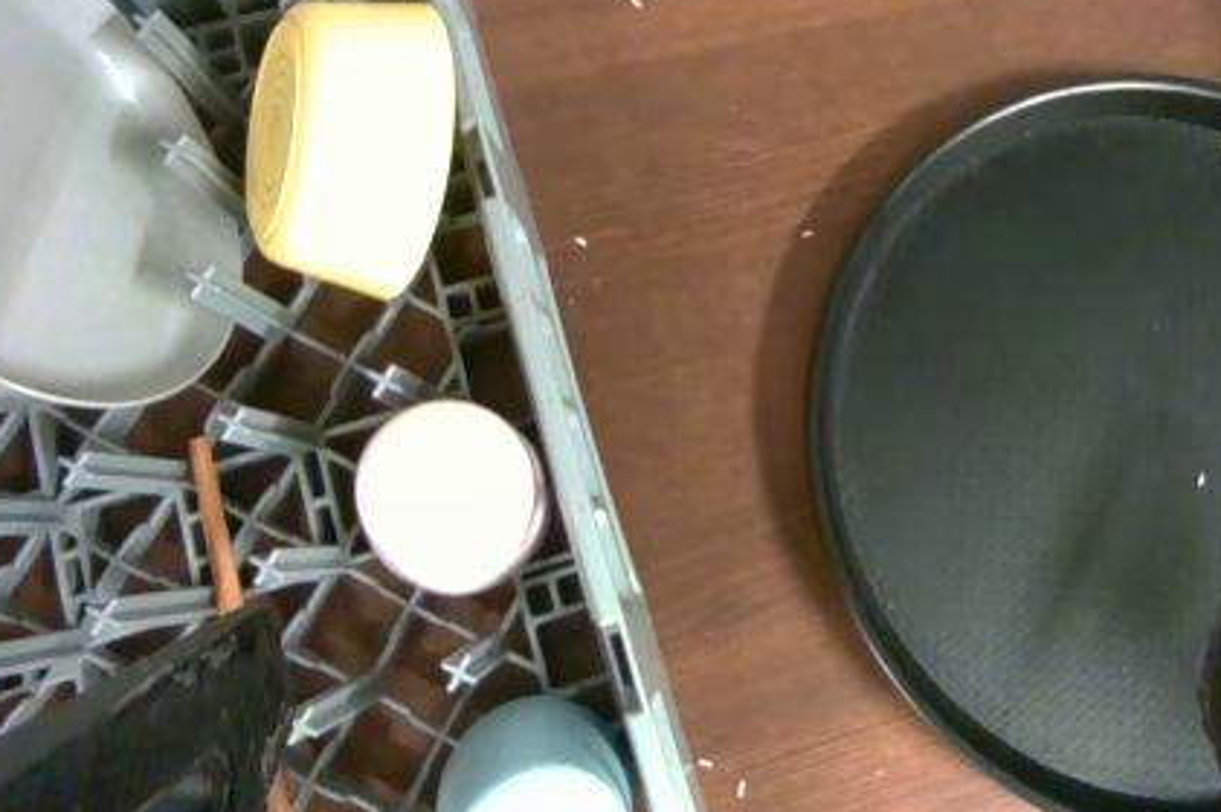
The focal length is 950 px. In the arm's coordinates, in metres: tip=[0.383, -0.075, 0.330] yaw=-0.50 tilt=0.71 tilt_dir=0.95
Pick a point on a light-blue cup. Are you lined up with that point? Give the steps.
Light-blue cup: at (535, 778)
Going straight down, the gripper lands at: (674, 584)
Error right in the image: about -0.046 m
Error up in the image: about -0.058 m
Image right, in the arm's axes = (cos(yaw), sin(yaw)) = (cos(-0.50), sin(-0.50)) = (0.878, -0.479)
Image up, in the arm's axes = (-sin(yaw), cos(yaw)) = (0.479, 0.878)
Move = error right * image right + error up * image up = -0.046 * (0.878, -0.479) + (-0.058) * (0.479, 0.878) = (-0.068, -0.029) m
Target = tip + move = (0.383, -0.075) + (-0.068, -0.029) = (0.315, -0.104) m
Length of the move = sqrt((-0.068)^2 + (-0.029)^2) = 0.074 m
Lined up (within 0.02 m)? 0.074 >= 0.02, so no
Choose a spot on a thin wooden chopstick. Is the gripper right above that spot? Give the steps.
Thin wooden chopstick: at (224, 578)
Going straight down, the gripper lands at: (674, 584)
Error right in the image: about -0.184 m
Error up in the image: about 0.002 m
Image right, in the arm's axes = (cos(yaw), sin(yaw)) = (cos(-0.50), sin(-0.50)) = (0.878, -0.479)
Image up, in the arm's axes = (-sin(yaw), cos(yaw)) = (0.479, 0.878)
Move = error right * image right + error up * image up = -0.184 * (0.878, -0.479) + 0.002 * (0.479, 0.878) = (-0.161, 0.090) m
Target = tip + move = (0.383, -0.075) + (-0.161, 0.090) = (0.222, 0.015) m
Length of the move = sqrt((-0.161)^2 + 0.090^2) = 0.184 m
Lined up (within 0.02 m)? 0.184 >= 0.02, so no
